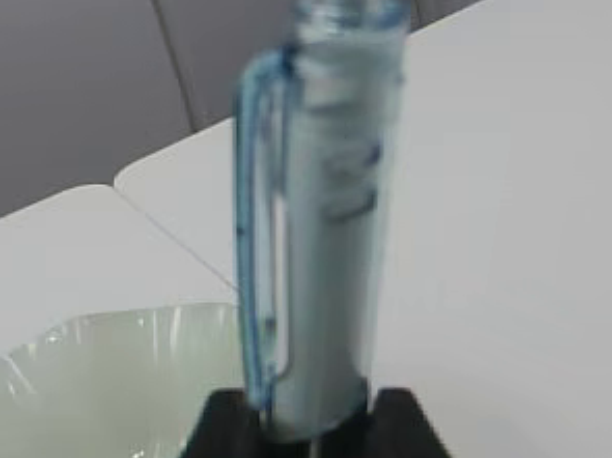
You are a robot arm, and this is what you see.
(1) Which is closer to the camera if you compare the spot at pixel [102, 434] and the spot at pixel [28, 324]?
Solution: The spot at pixel [102, 434]
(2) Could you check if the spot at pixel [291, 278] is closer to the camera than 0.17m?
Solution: Yes
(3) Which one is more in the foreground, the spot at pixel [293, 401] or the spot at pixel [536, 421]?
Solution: The spot at pixel [293, 401]
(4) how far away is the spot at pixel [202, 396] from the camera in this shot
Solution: 0.442m
